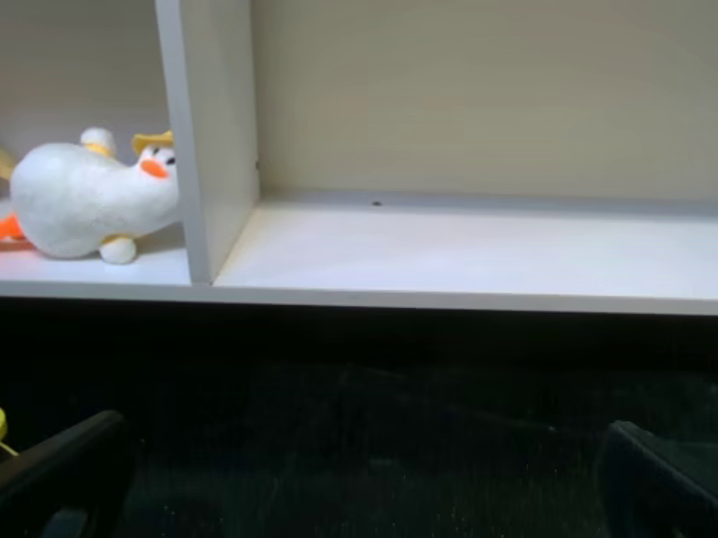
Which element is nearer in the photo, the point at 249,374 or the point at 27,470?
the point at 27,470

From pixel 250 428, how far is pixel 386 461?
9.2cm

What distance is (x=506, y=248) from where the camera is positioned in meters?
0.379

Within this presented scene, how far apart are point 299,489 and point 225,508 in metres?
0.042

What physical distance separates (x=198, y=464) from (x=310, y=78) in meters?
0.330

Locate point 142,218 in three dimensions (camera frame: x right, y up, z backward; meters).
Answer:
(-0.144, 0.033, -0.327)

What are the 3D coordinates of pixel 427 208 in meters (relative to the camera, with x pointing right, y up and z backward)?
(0.063, 0.056, -0.453)

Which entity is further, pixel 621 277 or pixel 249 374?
pixel 249 374

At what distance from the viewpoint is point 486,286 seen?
1.053 feet

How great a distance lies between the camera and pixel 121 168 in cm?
32.7

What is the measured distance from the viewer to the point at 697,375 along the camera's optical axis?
37.2 cm

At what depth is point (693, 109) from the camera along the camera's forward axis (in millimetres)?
459

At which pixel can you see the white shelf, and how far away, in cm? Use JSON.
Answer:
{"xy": [211, 150], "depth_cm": 30.4}

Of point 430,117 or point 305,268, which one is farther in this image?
point 430,117

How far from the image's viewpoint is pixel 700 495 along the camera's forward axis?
0.232 ft

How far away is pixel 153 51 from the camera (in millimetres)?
420

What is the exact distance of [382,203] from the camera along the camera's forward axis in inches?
18.17

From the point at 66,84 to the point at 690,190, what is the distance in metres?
0.601
